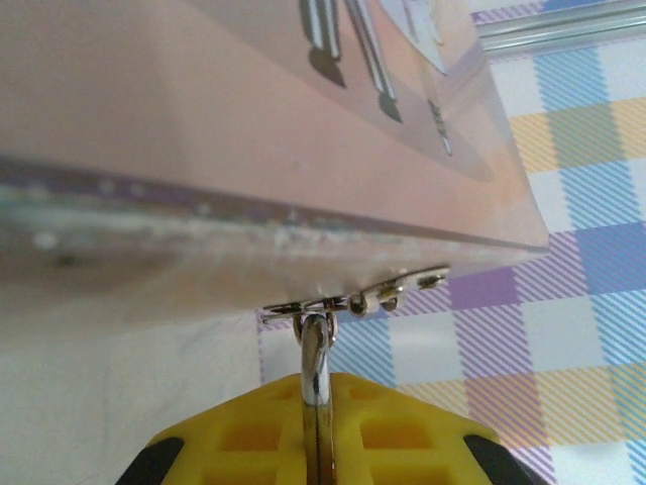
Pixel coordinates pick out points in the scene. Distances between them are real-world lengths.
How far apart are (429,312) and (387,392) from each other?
480 mm

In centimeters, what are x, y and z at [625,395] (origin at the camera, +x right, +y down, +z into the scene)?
(38.0, 18.7, 48.4)

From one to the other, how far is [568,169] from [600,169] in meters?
0.040

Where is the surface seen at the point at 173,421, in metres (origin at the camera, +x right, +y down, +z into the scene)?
(-0.095, 0.118, 0.260)

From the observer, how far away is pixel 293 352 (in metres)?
0.544

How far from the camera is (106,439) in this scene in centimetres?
19.4

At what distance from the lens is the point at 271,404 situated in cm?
7.3

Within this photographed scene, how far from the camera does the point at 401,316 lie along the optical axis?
53.7 centimetres

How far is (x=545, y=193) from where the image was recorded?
54.5 centimetres

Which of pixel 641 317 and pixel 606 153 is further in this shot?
pixel 606 153

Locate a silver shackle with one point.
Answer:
(316,349)

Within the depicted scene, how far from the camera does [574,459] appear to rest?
1.565ft

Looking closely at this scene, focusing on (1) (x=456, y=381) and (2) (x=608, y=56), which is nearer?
(1) (x=456, y=381)

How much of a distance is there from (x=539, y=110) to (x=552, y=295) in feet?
0.872

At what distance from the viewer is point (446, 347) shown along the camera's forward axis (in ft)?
1.712

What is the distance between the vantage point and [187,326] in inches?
11.82

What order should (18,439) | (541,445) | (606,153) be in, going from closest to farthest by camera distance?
(18,439) < (541,445) < (606,153)
